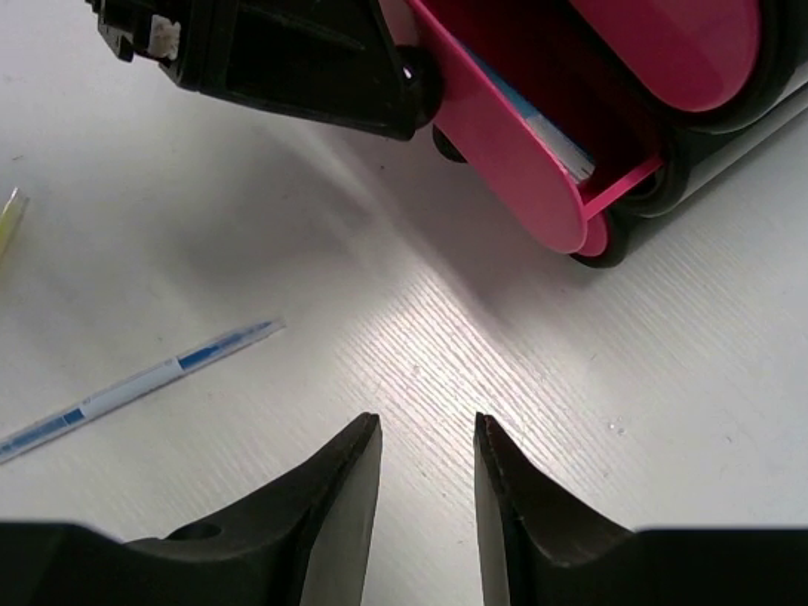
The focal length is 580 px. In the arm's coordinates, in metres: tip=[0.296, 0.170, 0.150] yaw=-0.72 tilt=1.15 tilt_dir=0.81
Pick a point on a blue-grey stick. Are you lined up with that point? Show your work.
Blue-grey stick: at (125, 393)
Going straight down, the gripper lands at: (412, 471)
Gap right in the image ≈ -0.137 m
Gap up in the image ≈ 0.033 m
Image right, in the arm's axes = (cos(yaw), sin(yaw)) = (cos(-0.72), sin(-0.72)) = (0.752, -0.659)
Image up, in the arm's axes = (-sin(yaw), cos(yaw)) = (0.659, 0.752)
Move = gap right × image right + gap up × image up = -0.137 × (0.752, -0.659) + 0.033 × (0.659, 0.752) = (-0.081, 0.115) m
Goal = tip + move = (0.296, 0.170) + (-0.081, 0.115) = (0.215, 0.285) m
Length of the move = √((-0.081)² + 0.115²) = 0.141 m
Lined up (within 0.02 m)? 0.141 ≥ 0.02, so no
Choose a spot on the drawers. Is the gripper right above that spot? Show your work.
Drawers: at (525, 163)
Going straight down, the gripper lands at: (412, 471)
Gap right in the image ≈ 0.035 m
Gap up in the image ≈ 0.103 m
Image right, in the arm's axes = (cos(yaw), sin(yaw)) = (cos(-0.72), sin(-0.72)) = (0.752, -0.659)
Image up, in the arm's axes = (-sin(yaw), cos(yaw)) = (0.659, 0.752)
Move = gap right × image right + gap up × image up = 0.035 × (0.752, -0.659) + 0.103 × (0.659, 0.752) = (0.094, 0.054) m
Goal = tip + move = (0.296, 0.170) + (0.094, 0.054) = (0.390, 0.224) m
Length of the move = √(0.094² + 0.054²) = 0.108 m
Lined up (within 0.02 m)? 0.108 ≥ 0.02, so no
